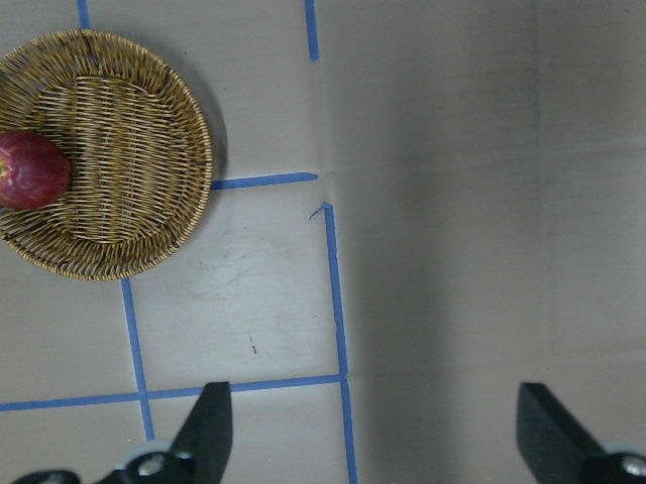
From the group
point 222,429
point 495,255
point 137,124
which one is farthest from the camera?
point 495,255

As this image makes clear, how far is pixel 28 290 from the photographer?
53.2 centimetres

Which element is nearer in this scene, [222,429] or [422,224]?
[222,429]

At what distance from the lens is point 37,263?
490 mm

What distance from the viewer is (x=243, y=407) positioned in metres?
0.56

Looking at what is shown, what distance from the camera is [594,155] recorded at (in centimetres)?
51.5

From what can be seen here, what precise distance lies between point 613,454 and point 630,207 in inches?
19.88

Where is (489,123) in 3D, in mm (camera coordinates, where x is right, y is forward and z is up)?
(169, 507, 128)

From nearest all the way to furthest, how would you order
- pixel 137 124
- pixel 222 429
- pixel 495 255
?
pixel 222 429, pixel 137 124, pixel 495 255

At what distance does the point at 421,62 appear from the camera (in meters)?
0.50

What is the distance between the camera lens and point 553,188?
52.0 centimetres

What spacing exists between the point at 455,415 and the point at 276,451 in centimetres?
22.1

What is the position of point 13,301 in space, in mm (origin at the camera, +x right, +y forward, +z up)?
(-362, 534, -68)

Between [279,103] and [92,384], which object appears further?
[92,384]

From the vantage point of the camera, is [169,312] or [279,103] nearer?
[279,103]

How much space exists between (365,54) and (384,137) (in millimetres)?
87

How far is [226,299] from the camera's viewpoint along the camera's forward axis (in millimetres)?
537

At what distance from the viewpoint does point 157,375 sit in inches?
21.70

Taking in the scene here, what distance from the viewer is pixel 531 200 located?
0.52m

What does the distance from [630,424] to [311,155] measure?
50.2cm

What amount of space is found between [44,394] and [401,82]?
544mm

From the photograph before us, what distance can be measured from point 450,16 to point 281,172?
24.0 centimetres

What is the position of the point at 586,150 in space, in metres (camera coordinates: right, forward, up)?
(0.279, 0.514, 0.100)
